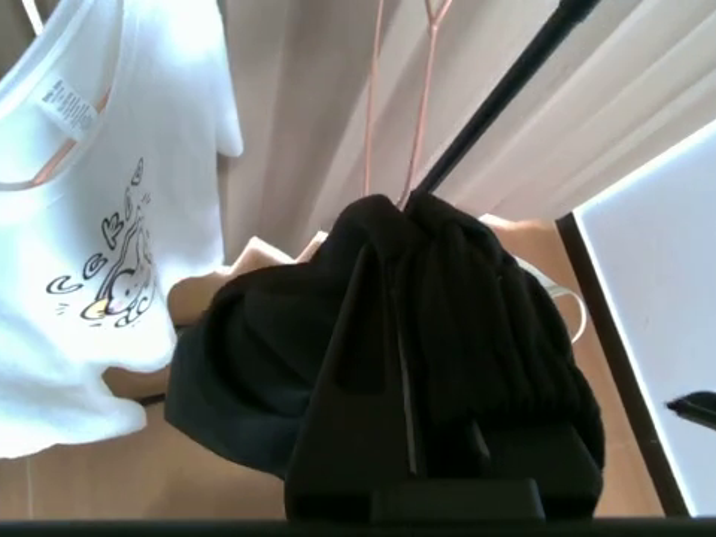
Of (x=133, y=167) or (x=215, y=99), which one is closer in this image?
(x=133, y=167)

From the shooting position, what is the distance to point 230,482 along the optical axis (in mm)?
1181

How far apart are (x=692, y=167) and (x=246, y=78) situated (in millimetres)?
1159

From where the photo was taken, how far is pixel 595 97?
3.064 feet

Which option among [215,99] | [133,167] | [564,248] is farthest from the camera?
[564,248]

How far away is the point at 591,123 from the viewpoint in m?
1.033

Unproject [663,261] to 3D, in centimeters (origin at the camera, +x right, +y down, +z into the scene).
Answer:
(86.3, -2.0, 134.4)

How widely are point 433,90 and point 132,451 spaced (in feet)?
3.386

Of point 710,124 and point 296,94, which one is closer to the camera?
point 296,94

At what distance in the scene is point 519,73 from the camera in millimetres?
391

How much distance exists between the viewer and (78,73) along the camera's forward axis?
1.139 ft

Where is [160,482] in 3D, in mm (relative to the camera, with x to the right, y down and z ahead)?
(-456, 494, 1144)

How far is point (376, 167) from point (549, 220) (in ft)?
2.998

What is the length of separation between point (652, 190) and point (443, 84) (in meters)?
0.891

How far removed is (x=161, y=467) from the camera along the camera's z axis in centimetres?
115.7

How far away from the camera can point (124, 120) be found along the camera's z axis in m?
0.451

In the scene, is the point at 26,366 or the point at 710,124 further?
the point at 710,124

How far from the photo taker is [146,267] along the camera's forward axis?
2.017 ft

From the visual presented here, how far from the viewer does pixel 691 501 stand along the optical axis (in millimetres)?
1390

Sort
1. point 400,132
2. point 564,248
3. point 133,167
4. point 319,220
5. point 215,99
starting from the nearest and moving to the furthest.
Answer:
point 133,167 < point 215,99 < point 400,132 < point 319,220 < point 564,248

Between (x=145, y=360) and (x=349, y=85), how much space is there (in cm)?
54.1

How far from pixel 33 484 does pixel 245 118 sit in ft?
3.081

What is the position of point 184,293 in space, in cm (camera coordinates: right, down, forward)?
(-45.5, 6.3, 130.4)
